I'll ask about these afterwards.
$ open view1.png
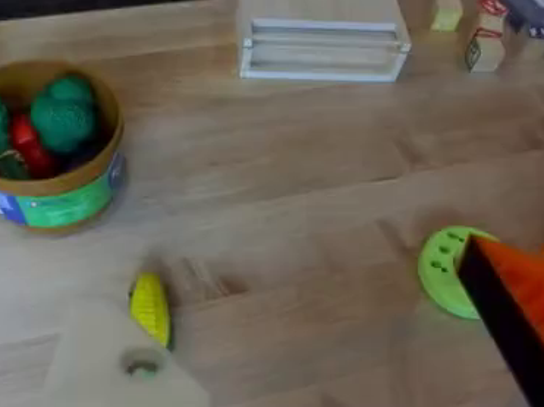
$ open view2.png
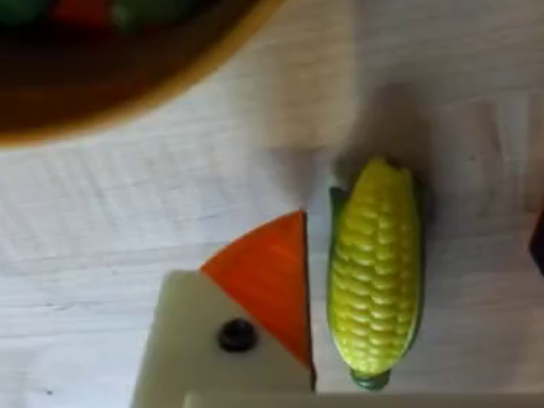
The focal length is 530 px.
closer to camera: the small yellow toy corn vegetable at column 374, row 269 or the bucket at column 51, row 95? bucket
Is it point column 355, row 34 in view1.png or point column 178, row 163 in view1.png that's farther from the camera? point column 355, row 34 in view1.png
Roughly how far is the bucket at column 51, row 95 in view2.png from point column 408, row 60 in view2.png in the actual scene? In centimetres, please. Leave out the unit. 11.7
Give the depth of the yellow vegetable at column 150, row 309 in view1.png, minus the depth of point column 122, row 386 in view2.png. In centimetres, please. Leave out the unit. 15.9
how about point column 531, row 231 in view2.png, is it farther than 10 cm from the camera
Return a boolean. True
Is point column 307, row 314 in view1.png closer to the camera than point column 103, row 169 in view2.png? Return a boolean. False
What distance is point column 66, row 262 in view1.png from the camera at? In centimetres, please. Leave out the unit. 45.9
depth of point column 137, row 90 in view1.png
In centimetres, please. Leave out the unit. 58.9
